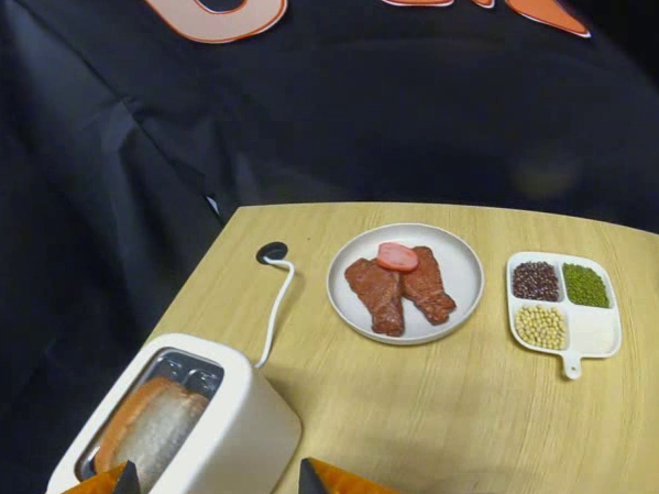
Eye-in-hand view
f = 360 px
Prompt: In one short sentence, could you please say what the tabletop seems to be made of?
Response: The tabletop seems to be made of light-coloured wood.

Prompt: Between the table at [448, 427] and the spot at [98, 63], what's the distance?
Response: 1107 millimetres

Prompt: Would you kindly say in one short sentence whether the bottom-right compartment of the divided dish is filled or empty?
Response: The bottom-right compartment is empty.

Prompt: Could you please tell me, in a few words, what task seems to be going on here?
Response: Toasting bread

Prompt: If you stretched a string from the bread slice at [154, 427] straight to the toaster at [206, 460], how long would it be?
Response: 50 millimetres

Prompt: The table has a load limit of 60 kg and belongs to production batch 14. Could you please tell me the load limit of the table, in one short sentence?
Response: The table's load limit is 60 kg.

